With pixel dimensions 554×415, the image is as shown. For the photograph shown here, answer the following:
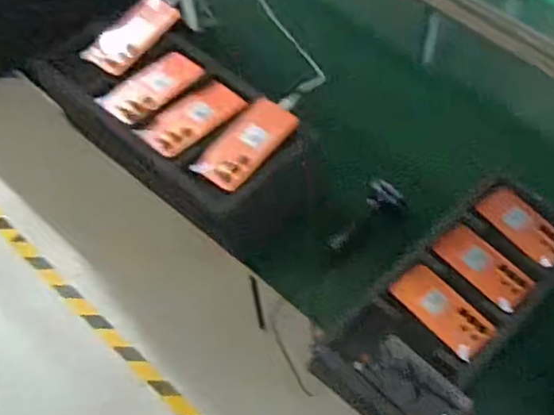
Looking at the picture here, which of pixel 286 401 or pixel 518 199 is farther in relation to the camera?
pixel 286 401

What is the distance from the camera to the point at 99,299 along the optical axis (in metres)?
1.90

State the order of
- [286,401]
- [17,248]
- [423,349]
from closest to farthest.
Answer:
1. [423,349]
2. [286,401]
3. [17,248]

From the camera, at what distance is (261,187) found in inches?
37.76

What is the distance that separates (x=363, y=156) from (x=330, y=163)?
67 millimetres

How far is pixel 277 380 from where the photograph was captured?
1585 mm

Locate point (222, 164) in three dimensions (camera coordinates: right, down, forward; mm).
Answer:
(-78, -64, 953)

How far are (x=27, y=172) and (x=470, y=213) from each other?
67.95 inches

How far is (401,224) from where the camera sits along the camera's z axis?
3.212 ft

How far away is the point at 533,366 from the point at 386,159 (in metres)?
0.46

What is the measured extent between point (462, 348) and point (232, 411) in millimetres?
987

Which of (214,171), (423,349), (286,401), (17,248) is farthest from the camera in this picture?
(17,248)

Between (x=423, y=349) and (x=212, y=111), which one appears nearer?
(x=423, y=349)

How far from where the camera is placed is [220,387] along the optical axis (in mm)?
1624

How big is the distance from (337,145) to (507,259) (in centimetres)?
36.4

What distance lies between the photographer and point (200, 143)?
96.5cm

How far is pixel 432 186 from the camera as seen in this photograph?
3.271ft

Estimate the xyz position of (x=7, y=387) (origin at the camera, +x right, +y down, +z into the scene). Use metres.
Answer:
(-0.843, 0.595, 1.914)

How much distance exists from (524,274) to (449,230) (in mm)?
161

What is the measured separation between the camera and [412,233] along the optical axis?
3.183ft

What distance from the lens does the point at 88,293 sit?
6.303 feet

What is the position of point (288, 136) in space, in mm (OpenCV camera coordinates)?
(30, -116, 988)

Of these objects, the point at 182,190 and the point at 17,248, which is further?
the point at 17,248
